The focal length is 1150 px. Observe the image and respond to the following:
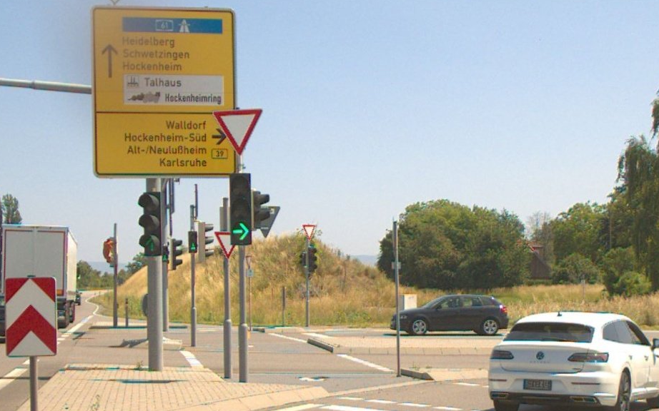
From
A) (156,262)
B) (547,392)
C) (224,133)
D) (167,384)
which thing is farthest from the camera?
(156,262)

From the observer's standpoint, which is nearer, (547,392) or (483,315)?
(547,392)

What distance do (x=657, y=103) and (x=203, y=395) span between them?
216 feet

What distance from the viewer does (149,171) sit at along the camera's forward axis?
21.4 metres

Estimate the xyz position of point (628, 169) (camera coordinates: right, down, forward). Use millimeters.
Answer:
(20225, -2294, 78221)

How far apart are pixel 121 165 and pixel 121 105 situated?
1046 millimetres

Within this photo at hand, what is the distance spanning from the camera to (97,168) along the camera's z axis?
21238 millimetres

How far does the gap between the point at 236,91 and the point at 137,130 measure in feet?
6.46

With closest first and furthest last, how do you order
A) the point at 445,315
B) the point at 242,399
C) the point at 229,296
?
1. the point at 242,399
2. the point at 445,315
3. the point at 229,296

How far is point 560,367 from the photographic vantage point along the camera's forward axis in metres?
14.7

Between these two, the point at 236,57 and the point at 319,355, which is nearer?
the point at 236,57

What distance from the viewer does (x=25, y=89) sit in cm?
2107

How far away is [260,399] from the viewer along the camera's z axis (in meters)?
16.3

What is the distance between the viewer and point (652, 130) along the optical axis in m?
76.8

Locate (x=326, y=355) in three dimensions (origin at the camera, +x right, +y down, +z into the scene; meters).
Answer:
(-0.06, 3.70, 29.68)

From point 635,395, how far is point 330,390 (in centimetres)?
514

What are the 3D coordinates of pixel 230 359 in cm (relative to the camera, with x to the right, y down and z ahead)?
(-237, 352, 2754)

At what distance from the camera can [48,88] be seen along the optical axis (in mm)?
21527

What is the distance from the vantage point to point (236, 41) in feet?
72.2

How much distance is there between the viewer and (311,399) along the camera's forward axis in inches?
694

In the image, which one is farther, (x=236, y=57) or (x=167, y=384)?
(x=236, y=57)

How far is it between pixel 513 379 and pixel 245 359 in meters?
13.7

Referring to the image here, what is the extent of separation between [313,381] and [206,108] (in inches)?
207
